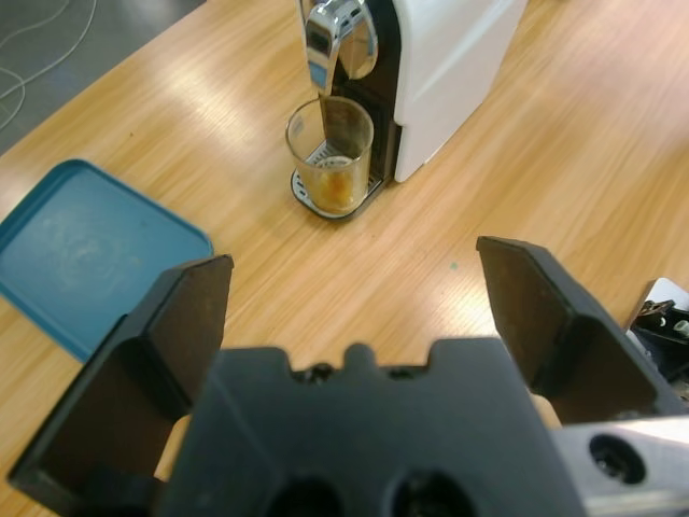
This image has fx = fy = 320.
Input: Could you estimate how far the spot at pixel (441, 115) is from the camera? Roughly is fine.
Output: 32 centimeters
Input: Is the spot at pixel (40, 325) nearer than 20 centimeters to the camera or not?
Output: nope
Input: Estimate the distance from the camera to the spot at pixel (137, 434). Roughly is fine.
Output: 7 centimeters
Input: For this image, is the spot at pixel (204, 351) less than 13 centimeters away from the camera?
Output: yep
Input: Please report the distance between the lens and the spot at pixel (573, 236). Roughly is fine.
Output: 35 centimeters
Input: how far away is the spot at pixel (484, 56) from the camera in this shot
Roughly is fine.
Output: 30 centimeters
